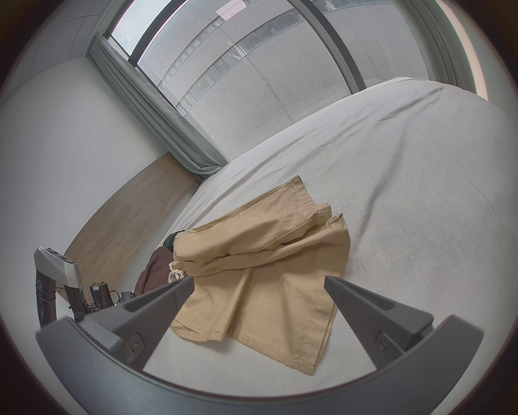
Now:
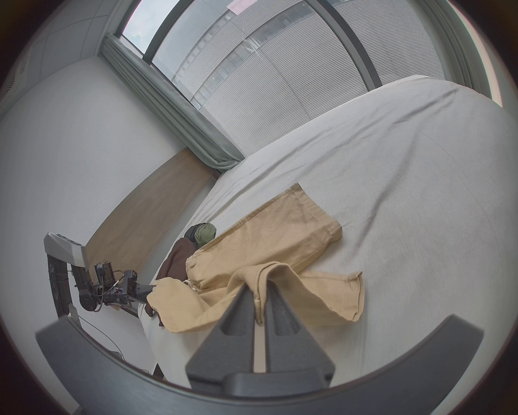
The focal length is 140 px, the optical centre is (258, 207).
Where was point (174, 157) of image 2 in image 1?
[155, 161]
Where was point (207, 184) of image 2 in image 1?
[189, 190]
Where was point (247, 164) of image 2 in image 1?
[231, 168]
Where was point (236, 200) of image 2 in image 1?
[217, 205]
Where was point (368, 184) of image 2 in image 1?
[359, 180]
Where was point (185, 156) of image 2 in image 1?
[167, 161]
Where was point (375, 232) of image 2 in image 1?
[373, 231]
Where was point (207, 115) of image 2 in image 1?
[190, 119]
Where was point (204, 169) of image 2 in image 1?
[186, 175]
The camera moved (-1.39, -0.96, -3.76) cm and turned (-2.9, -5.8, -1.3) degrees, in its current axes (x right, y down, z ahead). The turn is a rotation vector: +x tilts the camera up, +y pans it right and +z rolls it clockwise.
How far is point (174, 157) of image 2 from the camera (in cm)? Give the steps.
In image 1: (155, 161)
Lens distortion: too large to triangulate
Estimated depth ≈ 114.4 cm
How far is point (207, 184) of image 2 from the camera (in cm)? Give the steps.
In image 1: (189, 190)
Lens distortion: small
Without the rotation = (189, 190) rotated by (2.9, 5.8, 1.3) degrees = (206, 182)
Shift in y = 182 − 184 = -2 px, too small to triangulate
Estimated depth ≈ 133.2 cm
